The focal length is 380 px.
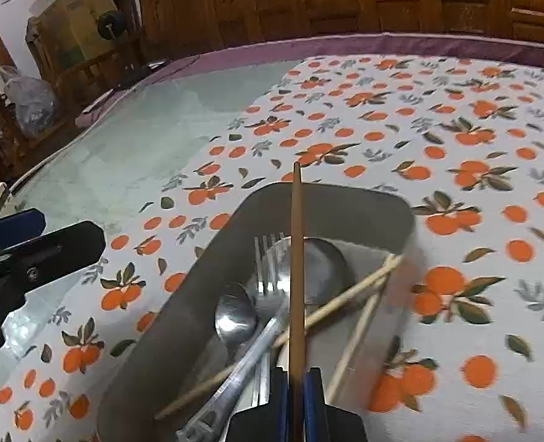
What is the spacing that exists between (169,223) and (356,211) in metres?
0.21

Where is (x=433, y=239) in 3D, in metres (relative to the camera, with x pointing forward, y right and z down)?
(0.264, 0.119, 0.011)

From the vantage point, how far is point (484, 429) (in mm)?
153

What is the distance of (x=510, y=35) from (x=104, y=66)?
1.71 meters

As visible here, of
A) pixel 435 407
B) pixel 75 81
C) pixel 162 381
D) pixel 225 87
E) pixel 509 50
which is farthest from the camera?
pixel 75 81

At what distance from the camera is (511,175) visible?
29.2 cm

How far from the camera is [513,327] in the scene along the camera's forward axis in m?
0.19

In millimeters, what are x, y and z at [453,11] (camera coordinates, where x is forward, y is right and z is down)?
(969, 545, -693)

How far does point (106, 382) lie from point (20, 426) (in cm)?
10.9

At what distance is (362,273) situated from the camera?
0.26 metres

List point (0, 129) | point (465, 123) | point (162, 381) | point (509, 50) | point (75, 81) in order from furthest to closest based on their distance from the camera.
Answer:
point (75, 81)
point (0, 129)
point (509, 50)
point (465, 123)
point (162, 381)

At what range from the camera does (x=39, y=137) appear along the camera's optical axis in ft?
5.19

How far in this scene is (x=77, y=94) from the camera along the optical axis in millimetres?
1624

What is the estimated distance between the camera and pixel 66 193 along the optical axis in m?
0.59

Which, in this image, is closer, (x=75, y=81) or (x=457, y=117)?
(x=457, y=117)

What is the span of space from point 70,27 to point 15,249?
1.97 meters

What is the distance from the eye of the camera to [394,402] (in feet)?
0.60

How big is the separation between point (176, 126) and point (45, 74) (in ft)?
5.54

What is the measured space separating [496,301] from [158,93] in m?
0.85

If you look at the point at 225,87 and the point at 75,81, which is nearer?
the point at 225,87

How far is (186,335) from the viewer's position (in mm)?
234

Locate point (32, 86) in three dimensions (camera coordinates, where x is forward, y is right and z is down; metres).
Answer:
(1.602, -1.233, -0.751)

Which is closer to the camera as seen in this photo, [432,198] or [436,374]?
[436,374]
